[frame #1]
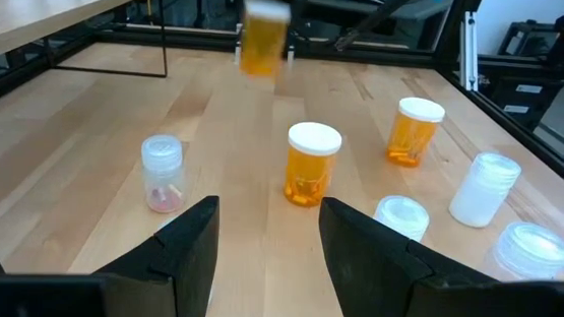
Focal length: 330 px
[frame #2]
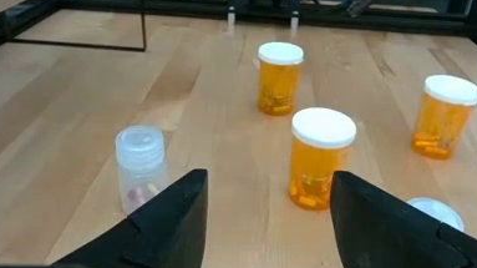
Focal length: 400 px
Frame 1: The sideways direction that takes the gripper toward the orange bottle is right.
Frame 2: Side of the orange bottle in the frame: right.
